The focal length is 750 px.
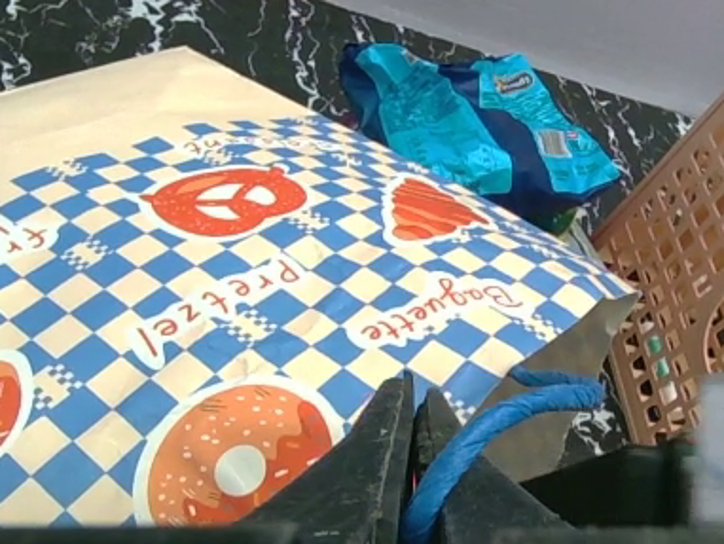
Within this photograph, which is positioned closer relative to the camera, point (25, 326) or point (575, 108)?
point (25, 326)

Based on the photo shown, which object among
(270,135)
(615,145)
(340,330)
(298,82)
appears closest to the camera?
(340,330)

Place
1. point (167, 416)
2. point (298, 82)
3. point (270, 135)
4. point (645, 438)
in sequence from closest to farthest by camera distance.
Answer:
point (167, 416) < point (270, 135) < point (645, 438) < point (298, 82)

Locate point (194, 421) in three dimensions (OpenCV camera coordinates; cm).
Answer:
(-3.9, 3.5, 17.5)

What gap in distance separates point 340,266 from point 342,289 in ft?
0.04

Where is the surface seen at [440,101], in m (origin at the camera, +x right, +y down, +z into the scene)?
(0.055, -0.116, 0.510)

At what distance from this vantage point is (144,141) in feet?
0.95

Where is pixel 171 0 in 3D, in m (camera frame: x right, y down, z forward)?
(-0.160, -0.229, 0.653)

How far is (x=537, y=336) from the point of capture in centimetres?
20.4

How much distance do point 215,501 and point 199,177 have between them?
0.441 feet

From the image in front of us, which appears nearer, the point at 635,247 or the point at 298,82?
the point at 635,247

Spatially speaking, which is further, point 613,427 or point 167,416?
point 613,427

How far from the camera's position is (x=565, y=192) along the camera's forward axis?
0.51 m

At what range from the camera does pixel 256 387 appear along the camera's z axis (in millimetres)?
183

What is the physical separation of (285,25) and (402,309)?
54.1 cm

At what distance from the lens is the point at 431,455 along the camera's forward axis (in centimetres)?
10.3

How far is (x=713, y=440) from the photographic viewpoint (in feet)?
0.50

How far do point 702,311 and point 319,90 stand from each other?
364 millimetres

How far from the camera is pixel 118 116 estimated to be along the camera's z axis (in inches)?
12.10

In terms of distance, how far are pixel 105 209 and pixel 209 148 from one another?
0.184 feet

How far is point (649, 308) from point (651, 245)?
50mm

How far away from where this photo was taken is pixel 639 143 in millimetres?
806

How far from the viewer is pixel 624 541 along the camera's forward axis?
0.106ft
